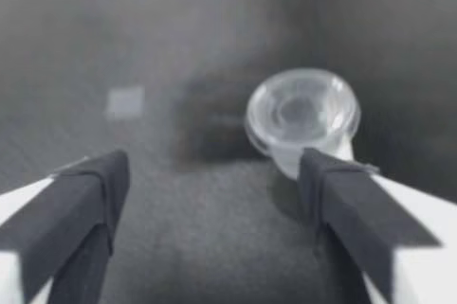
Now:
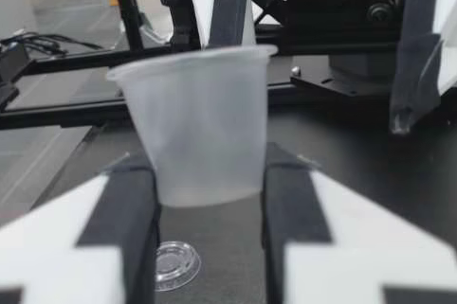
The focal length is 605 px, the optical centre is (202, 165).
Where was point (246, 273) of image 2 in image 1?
[126, 15]
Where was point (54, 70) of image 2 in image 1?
out of view
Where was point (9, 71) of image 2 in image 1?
out of view
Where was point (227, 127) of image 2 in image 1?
moved
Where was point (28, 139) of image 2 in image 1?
out of view
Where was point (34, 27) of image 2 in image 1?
out of view
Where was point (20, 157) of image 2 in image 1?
out of view
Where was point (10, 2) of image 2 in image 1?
out of view
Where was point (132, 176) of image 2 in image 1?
on the gripper
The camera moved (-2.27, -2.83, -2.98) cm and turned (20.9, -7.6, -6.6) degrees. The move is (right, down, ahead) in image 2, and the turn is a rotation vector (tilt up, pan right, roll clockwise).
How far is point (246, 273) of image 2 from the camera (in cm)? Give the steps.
Match in image 1: (126, 15)
Lens distortion: small
Without the rotation = (126, 15) rotated by (-20.9, 7.6, 6.6) degrees = (213, 236)
Shift in y = 236 − 273 = -37 px
Pixels from centre = 236 − 165 = 71 px
Depth = (focal length × move down − pixels from centre × move ahead) / shift = (605 × (-2.83) − 71 × (-2.98)) / (-37) = (-1712.15 − (-211.58)) / (-37) = -1500.57 / (-37) = 40.6 cm
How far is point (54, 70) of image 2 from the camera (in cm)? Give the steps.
Match in image 1: out of view, so can't triangulate
Depth ≈ 86.3 cm
